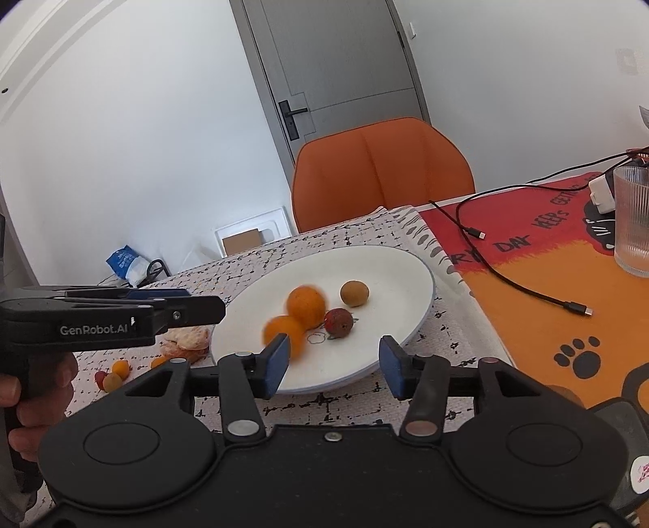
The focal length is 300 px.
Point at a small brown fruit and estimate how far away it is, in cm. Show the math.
Pixel: (355, 294)
Edge pixels: (341, 296), (368, 290)
Size in pixels = √((368 - 341)² + (296 - 290)²) = 28 px
Real size ≈ 2.7 cm
Depth = focal length · real size / size in pixels = 300 · 2.7 / 28 = 28.9 cm
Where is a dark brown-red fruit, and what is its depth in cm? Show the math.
Pixel: (339, 321)
Edge pixels: (324, 322), (353, 322)
Size in pixels = 353 - 324 = 29 px
Real size ≈ 2.5 cm
Depth = focal length · real size / size in pixels = 300 · 2.5 / 29 = 25.9 cm
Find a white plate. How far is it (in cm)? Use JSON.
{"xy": [400, 281], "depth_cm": 28.4}
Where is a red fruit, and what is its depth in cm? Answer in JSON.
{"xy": [100, 375], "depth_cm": 27.7}
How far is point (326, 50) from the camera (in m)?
1.358
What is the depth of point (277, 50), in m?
1.345
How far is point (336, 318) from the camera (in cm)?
25.8
